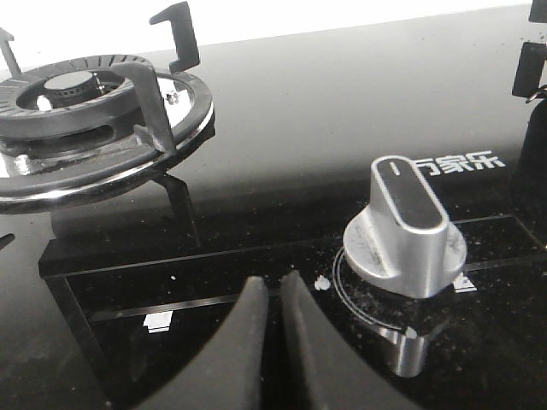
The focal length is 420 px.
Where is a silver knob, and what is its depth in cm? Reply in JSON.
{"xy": [406, 231], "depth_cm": 12.6}
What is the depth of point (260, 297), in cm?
9.1
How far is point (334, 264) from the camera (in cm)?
16.9
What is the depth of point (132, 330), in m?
0.155
